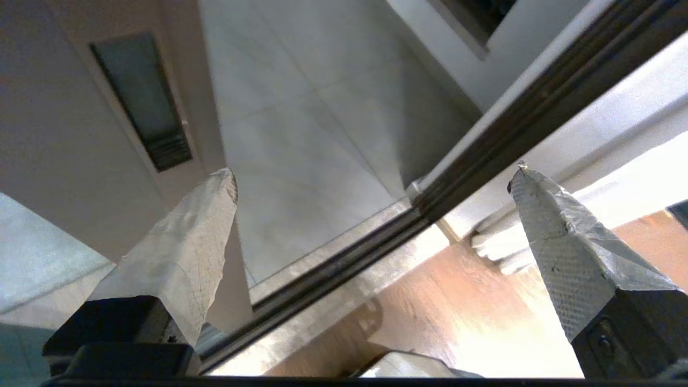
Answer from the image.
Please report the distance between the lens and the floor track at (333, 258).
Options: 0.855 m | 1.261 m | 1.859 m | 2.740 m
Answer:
1.261 m
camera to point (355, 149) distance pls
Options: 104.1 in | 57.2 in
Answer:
57.2 in
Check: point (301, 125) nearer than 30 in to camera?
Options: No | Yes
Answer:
No
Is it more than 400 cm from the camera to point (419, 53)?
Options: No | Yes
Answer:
No
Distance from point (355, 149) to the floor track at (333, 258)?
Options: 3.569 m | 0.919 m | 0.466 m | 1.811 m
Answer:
0.466 m
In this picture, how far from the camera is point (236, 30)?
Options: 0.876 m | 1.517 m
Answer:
1.517 m
